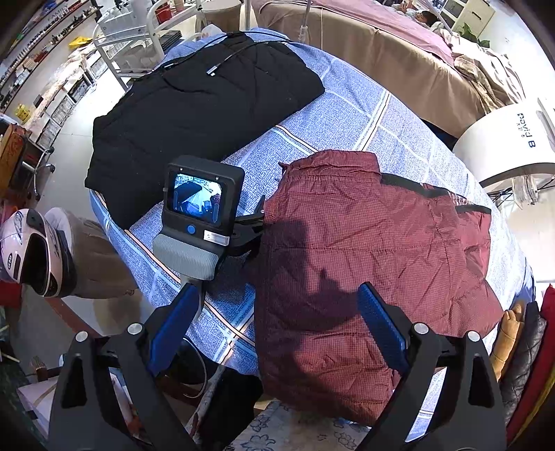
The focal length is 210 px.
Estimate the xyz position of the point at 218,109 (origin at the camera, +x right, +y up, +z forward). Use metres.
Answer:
(-0.100, 0.198, 0.318)

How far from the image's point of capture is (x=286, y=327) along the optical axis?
8.01 inches

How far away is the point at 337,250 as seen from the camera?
19.7cm

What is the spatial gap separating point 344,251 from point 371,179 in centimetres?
8.1

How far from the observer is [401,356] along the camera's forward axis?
0.209 feet

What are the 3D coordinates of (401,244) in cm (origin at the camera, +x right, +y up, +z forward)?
(13.1, -2.0, 19.7)

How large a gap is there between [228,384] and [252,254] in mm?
436

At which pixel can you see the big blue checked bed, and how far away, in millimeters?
(350, 115), 380 millimeters

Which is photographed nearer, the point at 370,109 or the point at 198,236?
the point at 198,236

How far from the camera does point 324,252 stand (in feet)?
0.65

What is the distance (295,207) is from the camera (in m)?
0.21

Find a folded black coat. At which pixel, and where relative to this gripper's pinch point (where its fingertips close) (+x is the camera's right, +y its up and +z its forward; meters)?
(194, 115), offset (-0.142, 0.226, 0.184)

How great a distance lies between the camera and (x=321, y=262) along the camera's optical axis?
19.8cm

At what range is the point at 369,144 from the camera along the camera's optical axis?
14.57 inches

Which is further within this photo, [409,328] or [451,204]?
[451,204]

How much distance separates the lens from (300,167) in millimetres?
238

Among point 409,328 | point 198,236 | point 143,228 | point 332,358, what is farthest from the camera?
point 143,228

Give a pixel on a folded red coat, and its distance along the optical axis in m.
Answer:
[364, 263], 0.189 m

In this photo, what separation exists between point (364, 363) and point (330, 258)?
0.379ft
